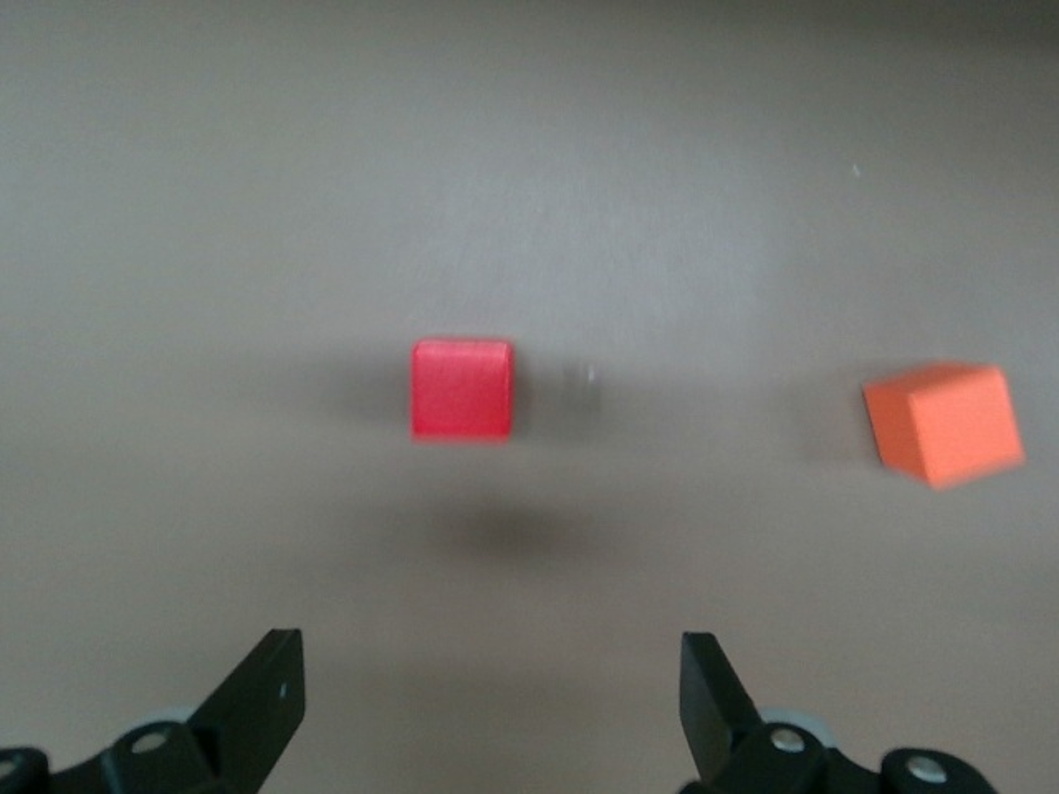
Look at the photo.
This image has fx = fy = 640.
Question: What's the depth of the red block seen at [460, 376] in this frame? Give it in cm. Answer in JSON.
Answer: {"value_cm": 33.3}

Question: Tell me the width of the red block seen at [460, 376] in the real world. Give it in cm. Answer in JSON.
Answer: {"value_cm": 5.2}

